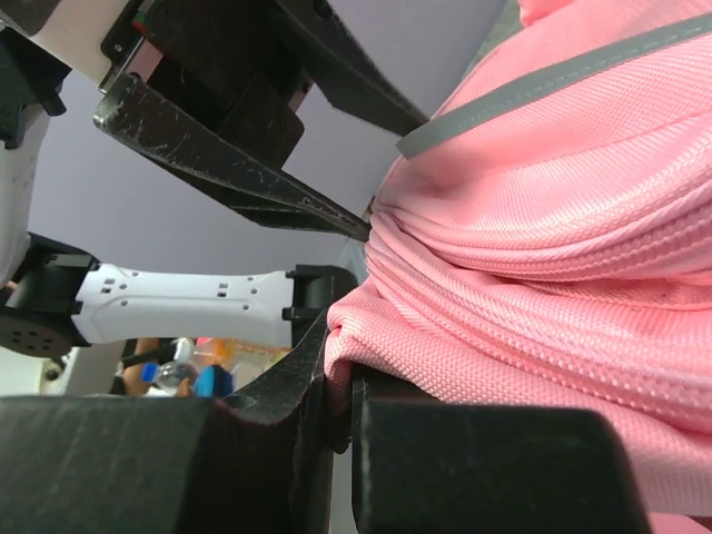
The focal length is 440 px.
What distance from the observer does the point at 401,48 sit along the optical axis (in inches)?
23.54

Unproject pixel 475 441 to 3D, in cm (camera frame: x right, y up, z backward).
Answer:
(0.8, -1.3, -3.1)

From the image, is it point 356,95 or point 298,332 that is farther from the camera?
point 298,332

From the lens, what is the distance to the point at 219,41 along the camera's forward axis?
0.583 ft

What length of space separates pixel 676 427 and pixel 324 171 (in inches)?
25.05

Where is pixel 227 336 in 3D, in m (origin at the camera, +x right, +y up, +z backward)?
(-0.132, -0.069, -0.420)

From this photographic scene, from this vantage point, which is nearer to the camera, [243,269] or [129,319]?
[129,319]

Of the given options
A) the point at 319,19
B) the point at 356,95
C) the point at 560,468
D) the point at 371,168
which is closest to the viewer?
the point at 560,468

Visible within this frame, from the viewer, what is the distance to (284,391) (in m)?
0.08

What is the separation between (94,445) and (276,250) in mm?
716

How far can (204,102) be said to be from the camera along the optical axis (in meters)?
0.18

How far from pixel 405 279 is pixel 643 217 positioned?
0.205 feet

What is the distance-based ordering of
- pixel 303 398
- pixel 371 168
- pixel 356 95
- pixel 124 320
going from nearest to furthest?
pixel 303 398
pixel 356 95
pixel 124 320
pixel 371 168

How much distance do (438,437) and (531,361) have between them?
7.0 cm

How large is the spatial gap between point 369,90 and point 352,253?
53.5cm

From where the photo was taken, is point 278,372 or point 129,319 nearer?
point 278,372

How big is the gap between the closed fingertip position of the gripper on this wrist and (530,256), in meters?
0.06

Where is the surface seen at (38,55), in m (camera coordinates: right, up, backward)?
(-0.166, 0.107, -0.220)

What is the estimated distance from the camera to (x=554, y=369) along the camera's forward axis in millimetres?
91

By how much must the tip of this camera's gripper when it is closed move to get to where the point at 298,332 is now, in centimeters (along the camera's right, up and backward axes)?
(-5.7, -4.5, -26.4)

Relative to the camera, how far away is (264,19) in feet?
0.62

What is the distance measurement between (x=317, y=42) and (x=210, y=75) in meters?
0.05

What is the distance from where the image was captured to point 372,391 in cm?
8.0

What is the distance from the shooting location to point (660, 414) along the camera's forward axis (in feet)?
0.27

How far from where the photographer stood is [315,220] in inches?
8.45

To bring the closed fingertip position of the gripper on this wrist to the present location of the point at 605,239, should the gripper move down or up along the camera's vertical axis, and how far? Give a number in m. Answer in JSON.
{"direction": "up", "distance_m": 0.024}

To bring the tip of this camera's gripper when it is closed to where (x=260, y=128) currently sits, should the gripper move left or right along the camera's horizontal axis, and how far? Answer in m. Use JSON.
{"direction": "left", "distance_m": 0.046}
